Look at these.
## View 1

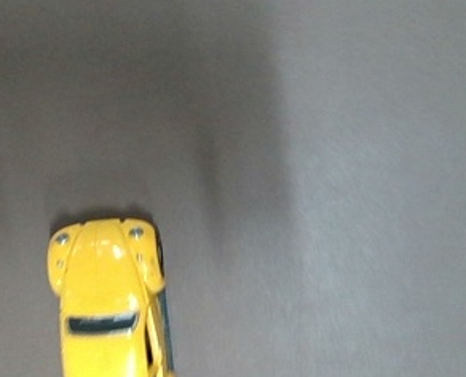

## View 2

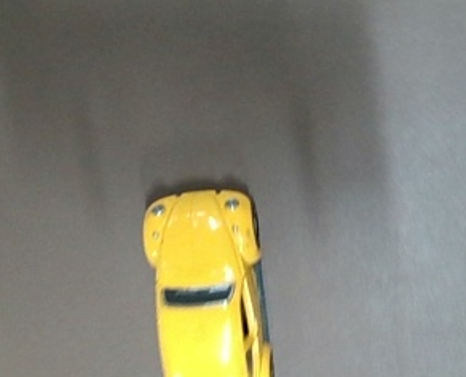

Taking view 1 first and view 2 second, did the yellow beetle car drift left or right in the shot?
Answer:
Right
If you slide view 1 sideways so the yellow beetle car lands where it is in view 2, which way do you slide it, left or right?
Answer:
Right
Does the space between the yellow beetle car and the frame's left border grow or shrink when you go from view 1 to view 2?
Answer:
Grow
